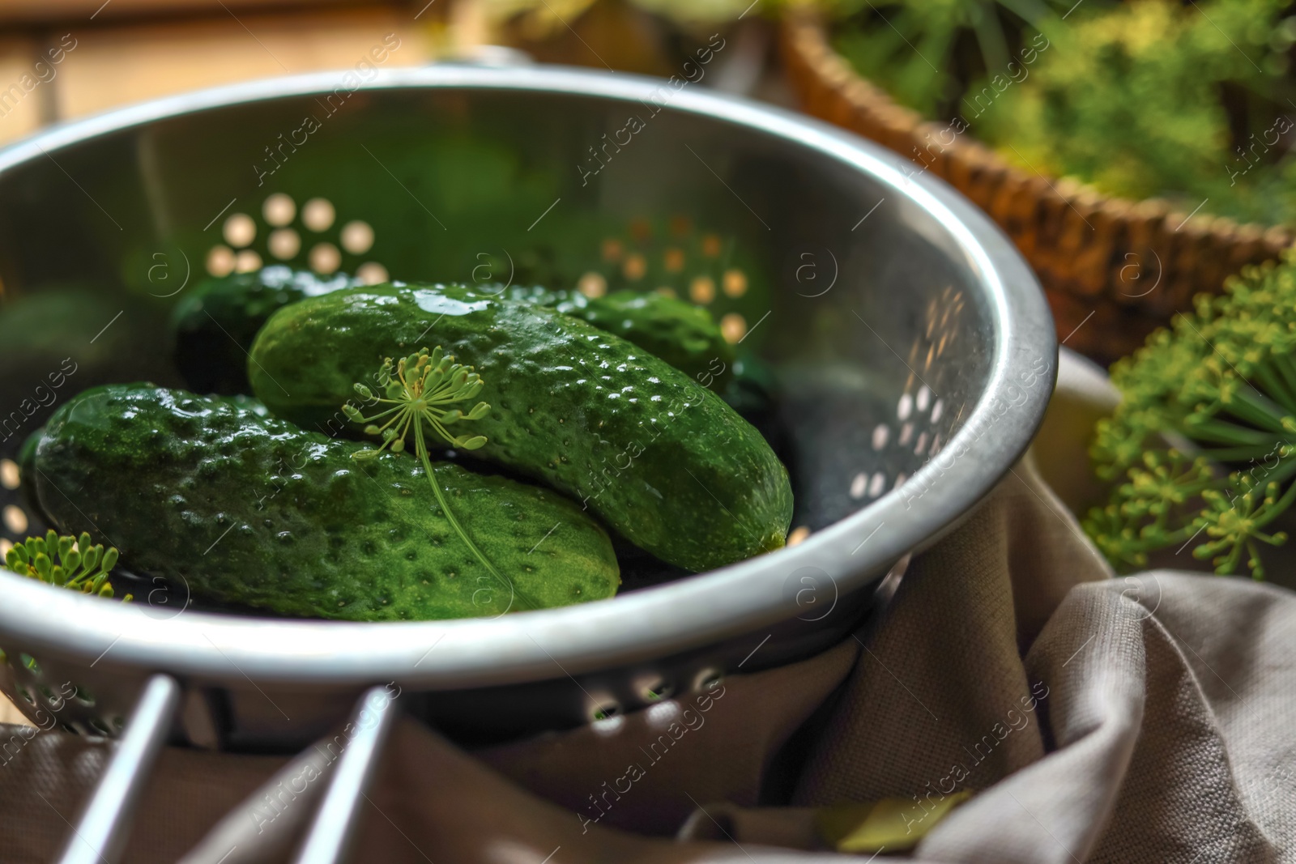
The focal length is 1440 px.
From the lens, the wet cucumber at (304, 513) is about 9.8 inches away.
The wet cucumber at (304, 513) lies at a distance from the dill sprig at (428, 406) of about 1.2 inches.
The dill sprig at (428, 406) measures 1.0 inches across.
